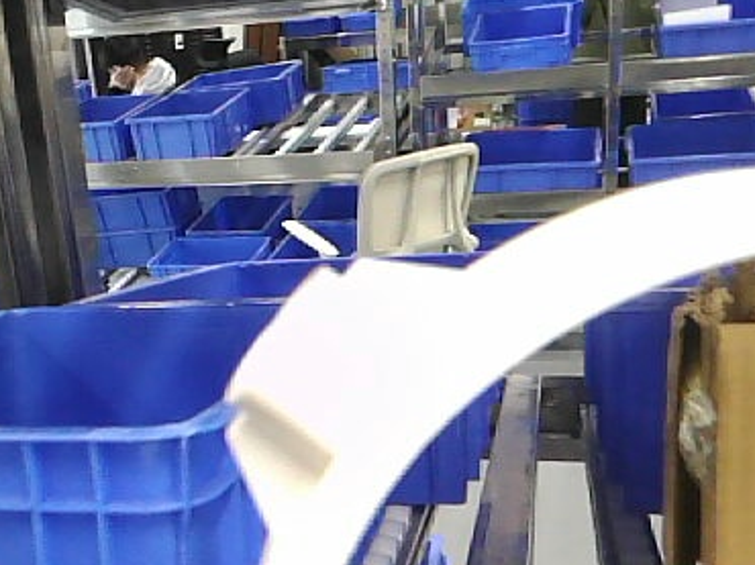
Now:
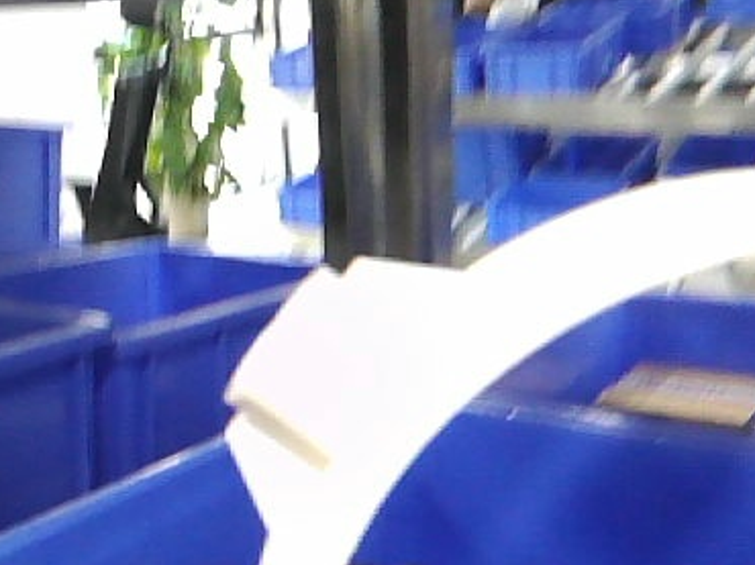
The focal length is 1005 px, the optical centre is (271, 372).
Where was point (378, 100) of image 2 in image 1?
[15, 108]
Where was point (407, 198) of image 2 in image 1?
[49, 188]
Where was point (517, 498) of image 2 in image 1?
[146, 367]
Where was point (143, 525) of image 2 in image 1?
out of view
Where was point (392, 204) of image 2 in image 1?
[38, 194]
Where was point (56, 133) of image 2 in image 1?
out of view
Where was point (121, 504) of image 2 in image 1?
out of view
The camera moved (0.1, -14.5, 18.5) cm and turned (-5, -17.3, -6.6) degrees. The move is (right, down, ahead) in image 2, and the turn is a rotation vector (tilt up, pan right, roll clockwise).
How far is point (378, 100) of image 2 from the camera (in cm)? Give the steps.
Same point in image 1: (15, 108)
Lens distortion: small
Without the rotation = (15, 108) rotated by (5, 17.3, 6.6) degrees = (358, 9)
Shift in y = 9 − 100 = -91 px
Pixels from centre = 9 − 372 = -363 px
Depth = (focal length × move down − pixels from centre × move ahead) ÷ shift = (1005 × (-14.5) − (-363) × 18.5) ÷ (-91) = (-14572.5 − (-6715.5)) ÷ (-91) = -7857 ÷ (-91) = 86.3 cm
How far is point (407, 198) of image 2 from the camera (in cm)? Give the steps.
Same point in image 1: (49, 188)
Lens distortion: small
Without the rotation = (49, 188) rotated by (5, 17.3, 6.6) degrees = (382, 92)
Shift in y = 92 − 198 = -106 px
Pixels from centre = 92 − 372 = -280 px
Depth = (focal length × move down − pixels from centre × move ahead) ÷ shift = (1005 × (-14.5) − (-280) × 18.5) ÷ (-106) = (-14572.5 − (-5180)) ÷ (-106) = -9392.5 ÷ (-106) = 88.6 cm
